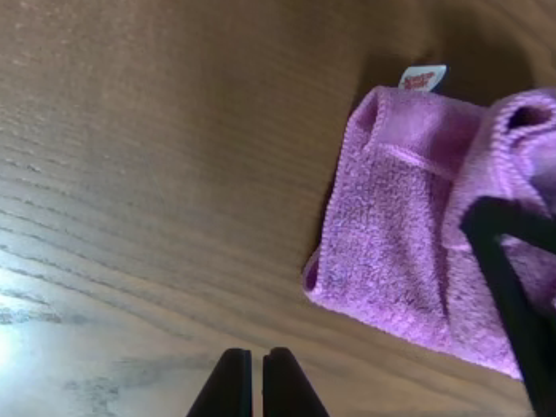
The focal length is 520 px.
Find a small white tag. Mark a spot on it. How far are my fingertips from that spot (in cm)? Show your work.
Where the fingertips would meet: pixel (244, 372), depth ~ 9.5 cm
Small white tag: pixel (421, 78), depth ~ 24.9 cm
Forward = object depth - fingertip depth = 24.9 - 9.5 = 15.4 cm
Right of the fingertips ~ 8.4 cm
Down from the fingertips ~ -8.7 cm
Distance = sqrt(forward**2 + right**2 + down**2) = sqrt(15.4**2 + 8.4**2 + (-8.7)**2) = 19.6 cm
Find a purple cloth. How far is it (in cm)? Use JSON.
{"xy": [438, 150], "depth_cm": 21.6}
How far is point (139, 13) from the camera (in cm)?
21.7
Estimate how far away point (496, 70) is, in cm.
26.1
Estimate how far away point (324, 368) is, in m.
0.255
